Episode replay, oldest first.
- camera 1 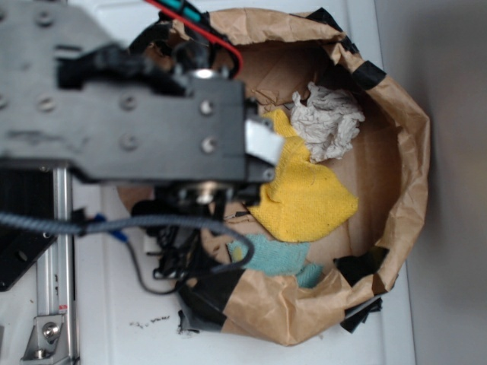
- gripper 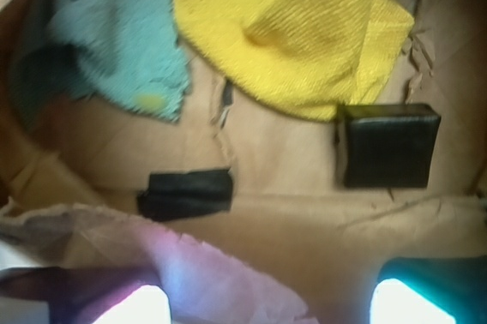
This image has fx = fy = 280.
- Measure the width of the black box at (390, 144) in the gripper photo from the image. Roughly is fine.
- Maybe 5 cm.
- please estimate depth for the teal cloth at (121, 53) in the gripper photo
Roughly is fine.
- Close to 14 cm.
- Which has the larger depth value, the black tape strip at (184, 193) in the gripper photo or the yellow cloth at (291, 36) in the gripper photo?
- The black tape strip sits farther back.
